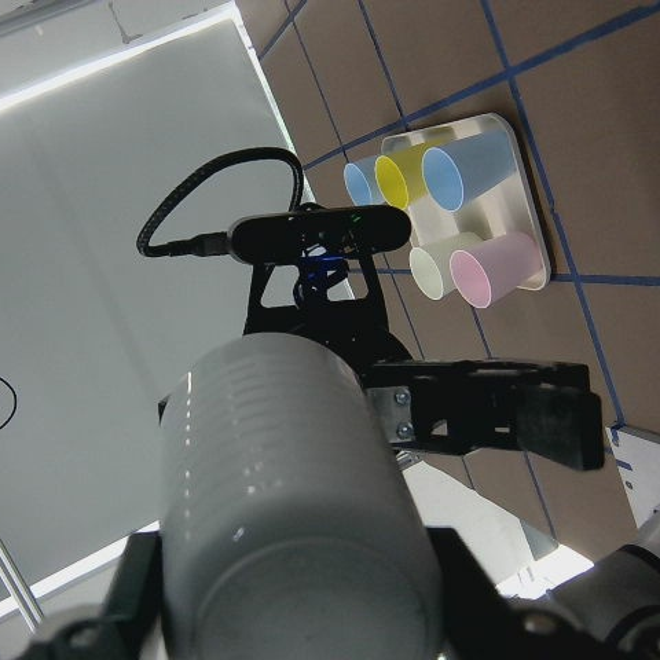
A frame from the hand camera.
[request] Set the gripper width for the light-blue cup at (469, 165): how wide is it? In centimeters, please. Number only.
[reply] 6
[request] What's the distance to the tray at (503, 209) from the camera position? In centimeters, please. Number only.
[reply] 79
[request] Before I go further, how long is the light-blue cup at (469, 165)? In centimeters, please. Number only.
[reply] 10
